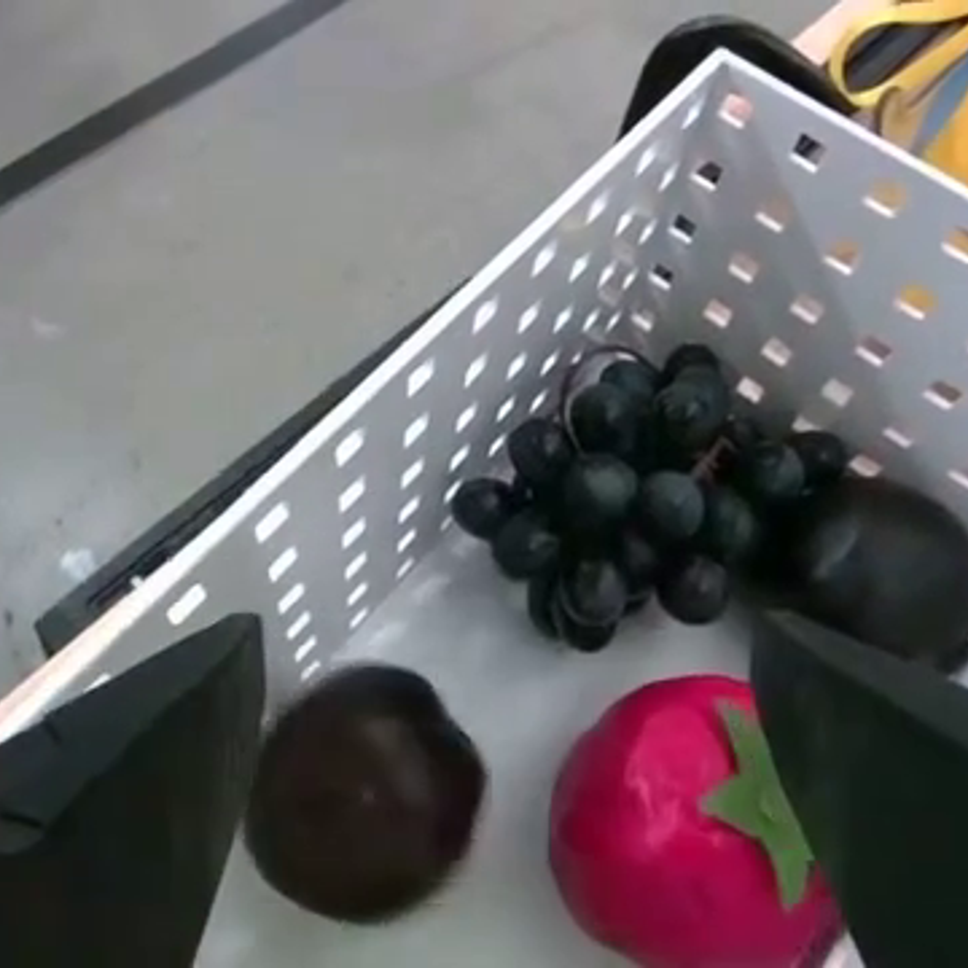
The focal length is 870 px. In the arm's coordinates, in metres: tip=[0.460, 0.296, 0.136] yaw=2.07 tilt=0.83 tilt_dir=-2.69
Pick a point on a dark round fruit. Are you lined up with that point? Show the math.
Dark round fruit: pixel (369, 775)
Where the gripper would land if lowered straight down: (462, 776)
Offset right in the image ≈ -0.020 m
Offset up in the image ≈ -0.001 m
Image right, in the arm's axes = (cos(yaw), sin(yaw)) = (cos(2.07), sin(2.07)) = (-0.479, 0.878)
Image up, in the arm's axes = (-sin(yaw), cos(yaw)) = (-0.878, -0.479)
Move = offset right * image right + offset up * image up = -0.020 * (-0.479, 0.878) + (-0.001) * (-0.878, -0.479) = (0.010, -0.017) m
New position = tip + move = (0.460, 0.296) + (0.010, -0.017) = (0.470, 0.279) m
Length of the move = sqrt(0.010^2 + (-0.017)^2) = 0.01972 m
Lined up (within 0.02 m)? 0.01972 < 0.02, so yes
